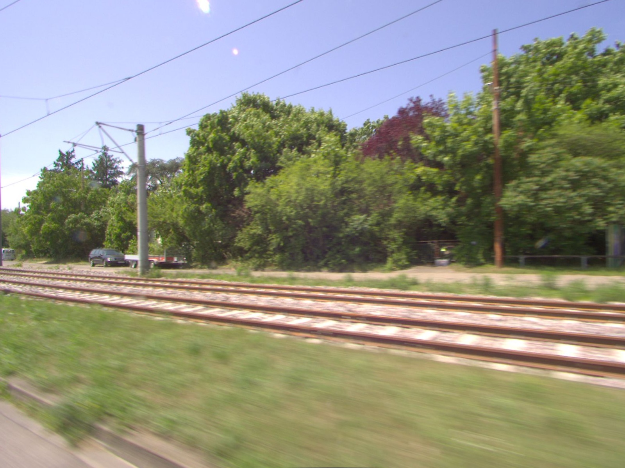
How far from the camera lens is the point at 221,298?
1052 cm

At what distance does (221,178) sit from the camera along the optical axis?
24909 mm

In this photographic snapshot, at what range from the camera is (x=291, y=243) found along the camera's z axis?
869 inches

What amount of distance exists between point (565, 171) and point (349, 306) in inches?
474

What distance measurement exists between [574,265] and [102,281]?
70.8 feet

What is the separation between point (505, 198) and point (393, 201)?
251 inches

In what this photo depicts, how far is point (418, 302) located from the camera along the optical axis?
31.4 ft

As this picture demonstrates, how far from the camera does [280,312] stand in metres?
8.28

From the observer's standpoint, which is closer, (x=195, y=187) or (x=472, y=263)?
(x=472, y=263)

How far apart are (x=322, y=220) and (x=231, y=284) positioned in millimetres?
7542

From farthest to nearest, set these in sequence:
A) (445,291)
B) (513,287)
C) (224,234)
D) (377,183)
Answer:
1. (224,234)
2. (377,183)
3. (445,291)
4. (513,287)

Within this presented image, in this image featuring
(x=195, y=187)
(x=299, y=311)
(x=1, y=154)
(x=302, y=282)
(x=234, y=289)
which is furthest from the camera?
(x=1, y=154)

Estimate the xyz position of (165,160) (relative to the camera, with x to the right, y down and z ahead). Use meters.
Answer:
(-22.62, -10.86, 60.58)

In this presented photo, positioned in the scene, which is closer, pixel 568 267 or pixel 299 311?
pixel 299 311

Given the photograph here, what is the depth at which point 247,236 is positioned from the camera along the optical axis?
2342cm

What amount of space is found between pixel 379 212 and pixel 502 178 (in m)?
6.22

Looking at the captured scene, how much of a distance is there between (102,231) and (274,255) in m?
31.9

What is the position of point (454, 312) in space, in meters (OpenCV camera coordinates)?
(2.97, 1.58, 7.82)

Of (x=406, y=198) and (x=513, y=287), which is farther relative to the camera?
(x=406, y=198)

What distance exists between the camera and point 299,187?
1920 centimetres

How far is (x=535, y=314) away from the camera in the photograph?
7072 millimetres

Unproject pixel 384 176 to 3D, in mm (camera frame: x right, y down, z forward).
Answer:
(3664, -2812, 19370)

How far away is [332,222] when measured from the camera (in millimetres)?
20104
